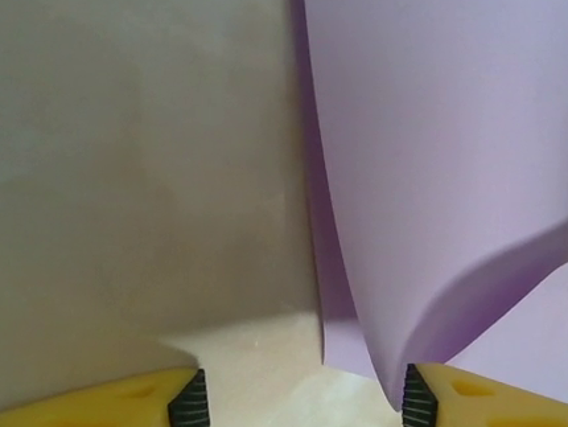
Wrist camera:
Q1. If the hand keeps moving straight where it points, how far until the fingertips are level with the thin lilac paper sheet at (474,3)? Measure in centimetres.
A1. 3.2 centimetres.

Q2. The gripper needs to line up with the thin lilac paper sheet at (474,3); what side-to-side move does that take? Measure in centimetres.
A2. 3.1 centimetres right, more or less.

